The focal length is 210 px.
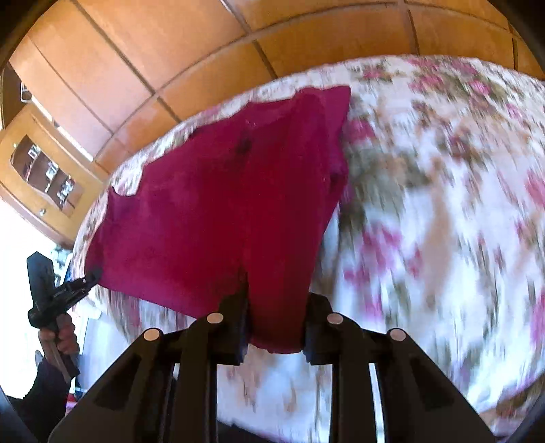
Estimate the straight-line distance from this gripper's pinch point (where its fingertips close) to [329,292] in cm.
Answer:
4.1

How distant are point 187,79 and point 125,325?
64.4cm

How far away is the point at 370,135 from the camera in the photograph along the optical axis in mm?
188

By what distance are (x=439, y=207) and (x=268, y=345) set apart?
153 mm

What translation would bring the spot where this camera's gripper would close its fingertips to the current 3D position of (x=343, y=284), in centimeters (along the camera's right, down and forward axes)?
(4.8, 0.1, 1.0)

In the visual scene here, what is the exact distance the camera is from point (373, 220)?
14.9 centimetres

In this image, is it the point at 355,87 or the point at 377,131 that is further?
the point at 355,87

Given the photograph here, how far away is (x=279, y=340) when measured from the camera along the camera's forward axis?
0.088 m

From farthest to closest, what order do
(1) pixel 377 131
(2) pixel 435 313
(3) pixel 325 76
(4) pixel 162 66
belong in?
(4) pixel 162 66, (3) pixel 325 76, (1) pixel 377 131, (2) pixel 435 313

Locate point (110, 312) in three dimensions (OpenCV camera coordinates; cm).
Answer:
(-29.5, 14.6, 27.5)

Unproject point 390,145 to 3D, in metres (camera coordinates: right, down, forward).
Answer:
(0.114, -0.084, 0.171)

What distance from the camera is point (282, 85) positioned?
13.81 inches

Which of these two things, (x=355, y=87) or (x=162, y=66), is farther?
(x=162, y=66)

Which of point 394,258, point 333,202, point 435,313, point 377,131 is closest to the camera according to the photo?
point 435,313

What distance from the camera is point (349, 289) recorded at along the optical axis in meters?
0.135

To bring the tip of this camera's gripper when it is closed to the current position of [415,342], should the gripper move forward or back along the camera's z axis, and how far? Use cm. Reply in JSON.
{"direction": "back", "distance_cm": 7.3}

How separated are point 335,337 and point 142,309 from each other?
0.268m

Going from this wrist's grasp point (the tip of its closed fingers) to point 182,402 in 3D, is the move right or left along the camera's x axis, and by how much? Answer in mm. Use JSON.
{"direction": "left", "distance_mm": 25}

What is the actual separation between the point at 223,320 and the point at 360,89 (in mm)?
329

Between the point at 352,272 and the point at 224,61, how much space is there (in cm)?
58.8

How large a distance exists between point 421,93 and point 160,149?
2.013ft

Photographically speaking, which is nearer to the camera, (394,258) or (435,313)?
(435,313)

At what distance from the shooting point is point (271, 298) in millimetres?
92

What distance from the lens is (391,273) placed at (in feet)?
0.410

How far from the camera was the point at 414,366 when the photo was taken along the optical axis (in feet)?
0.159

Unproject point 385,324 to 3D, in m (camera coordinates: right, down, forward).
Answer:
(0.072, 0.060, 0.112)

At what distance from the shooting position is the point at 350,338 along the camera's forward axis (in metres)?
0.064
